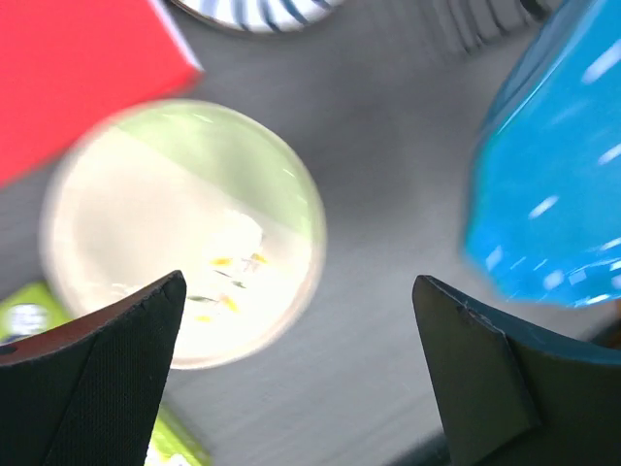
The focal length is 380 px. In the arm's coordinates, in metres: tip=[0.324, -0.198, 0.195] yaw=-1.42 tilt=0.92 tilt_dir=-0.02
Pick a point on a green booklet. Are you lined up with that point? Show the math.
Green booklet: at (31, 311)
Spot straight below the gripper: (259, 261)
Gap right in the image ≈ -0.162 m
Gap up in the image ≈ -0.033 m
Image right, in the arm's axes = (cos(yaw), sin(yaw)) = (cos(-1.42), sin(-1.42)) = (0.150, -0.989)
Image up, in the arm's axes = (-sin(yaw), cos(yaw)) = (0.989, 0.150)
Move = gap right × image right + gap up × image up = -0.162 × (0.150, -0.989) + (-0.033) × (0.989, 0.150) = (-0.057, 0.155) m
New position = tip + move = (0.324, -0.198) + (-0.057, 0.155) = (0.267, -0.043) m
Distance to move = √((-0.057)² + 0.155²) = 0.165 m
Lined up (within 0.02 m)? 0.165 ≥ 0.02, so no
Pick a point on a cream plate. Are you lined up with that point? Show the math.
Cream plate: at (184, 184)
Spot straight below the gripper: (259, 261)
Gap right in the image ≈ -0.060 m
Gap up in the image ≈ 0.062 m
Image right, in the arm's axes = (cos(yaw), sin(yaw)) = (cos(-1.42), sin(-1.42)) = (0.150, -0.989)
Image up, in the arm's axes = (-sin(yaw), cos(yaw)) = (0.989, 0.150)
Move = gap right × image right + gap up × image up = -0.060 × (0.150, -0.989) + 0.062 × (0.989, 0.150) = (0.052, 0.069) m
New position = tip + move = (0.324, -0.198) + (0.052, 0.069) = (0.376, -0.129) m
Distance to move = √(0.052² + 0.069²) = 0.086 m
Lined up (within 0.02 m)? 0.086 ≥ 0.02, so no
